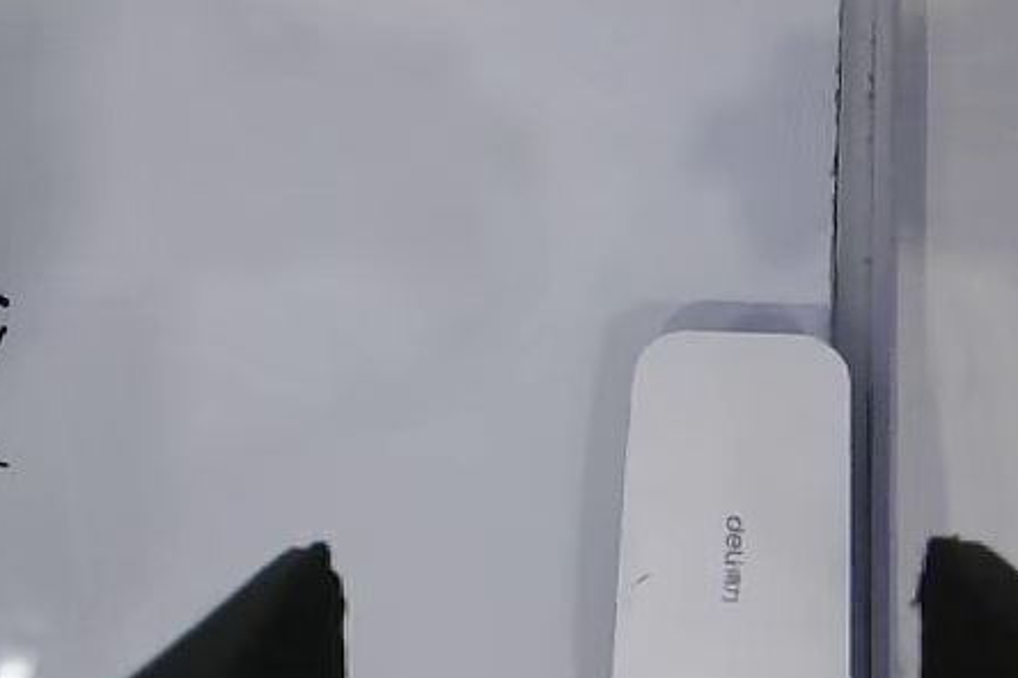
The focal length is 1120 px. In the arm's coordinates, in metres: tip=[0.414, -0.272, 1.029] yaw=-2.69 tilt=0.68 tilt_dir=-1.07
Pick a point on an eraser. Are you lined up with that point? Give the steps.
Eraser: pixel (730, 578)
Spot straight below the gripper: (646, 645)
Gap right in the picture ≈ 0.023 m
Gap up in the picture ≈ 0.018 m
Picture right, in the arm's axes = (cos(yaw), sin(yaw)) = (cos(-2.69), sin(-2.69)) = (-0.900, -0.436)
Picture up, in the arm's axes = (-sin(yaw), cos(yaw)) = (0.436, -0.900)
Move = gap right × picture right + gap up × picture up = 0.023 × (-0.900, -0.436) + 0.018 × (0.436, -0.900) = (-0.013, -0.026) m
Goal = tip + move = (0.414, -0.272) + (-0.013, -0.026) = (0.401, -0.298) m
Length of the move = √((-0.013)² + (-0.026)²) = 0.029 m
Lined up (within 0.02 m)? 0.029 ≥ 0.02, so no
